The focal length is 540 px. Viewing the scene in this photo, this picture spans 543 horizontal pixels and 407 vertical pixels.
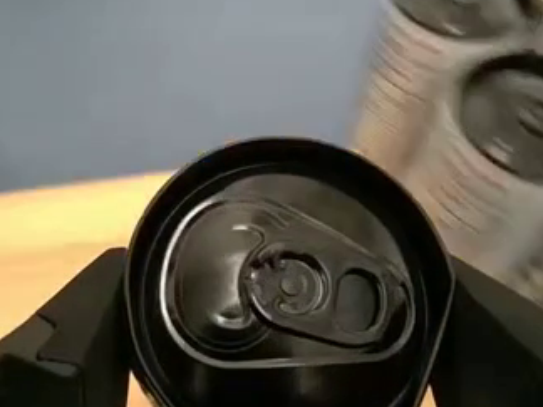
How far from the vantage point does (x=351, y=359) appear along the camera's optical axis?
9.3cm

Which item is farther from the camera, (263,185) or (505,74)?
(505,74)

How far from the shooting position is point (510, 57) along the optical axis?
189 millimetres

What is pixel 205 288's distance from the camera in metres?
0.096

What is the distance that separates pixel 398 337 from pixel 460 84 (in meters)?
0.116

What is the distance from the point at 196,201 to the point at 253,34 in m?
0.393

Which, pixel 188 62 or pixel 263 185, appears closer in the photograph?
pixel 263 185

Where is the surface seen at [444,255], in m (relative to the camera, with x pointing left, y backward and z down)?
(-0.030, -0.097, 0.009)

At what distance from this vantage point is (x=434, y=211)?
0.200 meters

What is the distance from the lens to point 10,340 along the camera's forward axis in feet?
0.218

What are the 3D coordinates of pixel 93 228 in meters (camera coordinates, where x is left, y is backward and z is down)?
(0.107, -0.318, 0.015)

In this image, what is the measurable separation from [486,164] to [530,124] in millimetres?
22

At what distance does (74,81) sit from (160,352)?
386mm

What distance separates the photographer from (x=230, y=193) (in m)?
0.103

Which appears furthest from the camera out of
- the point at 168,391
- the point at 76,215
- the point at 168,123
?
the point at 168,123

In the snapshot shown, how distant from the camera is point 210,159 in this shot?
10.0cm

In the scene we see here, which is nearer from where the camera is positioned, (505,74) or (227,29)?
(505,74)

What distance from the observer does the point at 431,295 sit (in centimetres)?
9.9

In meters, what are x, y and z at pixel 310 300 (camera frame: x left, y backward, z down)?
(-0.007, -0.095, 0.017)

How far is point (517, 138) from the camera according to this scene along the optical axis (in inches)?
6.87

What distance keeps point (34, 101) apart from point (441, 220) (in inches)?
13.41

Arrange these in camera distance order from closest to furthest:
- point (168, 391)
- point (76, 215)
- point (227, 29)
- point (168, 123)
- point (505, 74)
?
1. point (168, 391)
2. point (505, 74)
3. point (76, 215)
4. point (168, 123)
5. point (227, 29)
